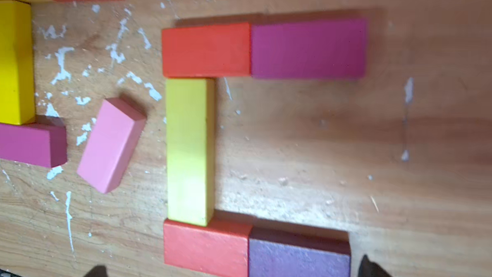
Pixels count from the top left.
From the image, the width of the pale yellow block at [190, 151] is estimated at 3.2cm.
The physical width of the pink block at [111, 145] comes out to 3.4cm.
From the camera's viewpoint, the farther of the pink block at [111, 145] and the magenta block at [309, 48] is the pink block.
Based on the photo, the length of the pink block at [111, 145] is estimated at 6.7cm.
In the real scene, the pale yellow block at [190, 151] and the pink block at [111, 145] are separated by 6.3cm, point to point.
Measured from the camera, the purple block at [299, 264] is 16.5cm away.
